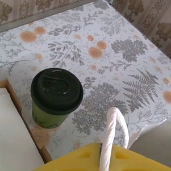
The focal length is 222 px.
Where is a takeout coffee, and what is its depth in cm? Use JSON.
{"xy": [56, 95], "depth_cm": 35.3}
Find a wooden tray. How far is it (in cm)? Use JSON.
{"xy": [20, 108], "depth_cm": 40.4}
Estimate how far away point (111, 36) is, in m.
0.680
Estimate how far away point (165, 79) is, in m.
0.649
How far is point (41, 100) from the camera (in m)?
0.348
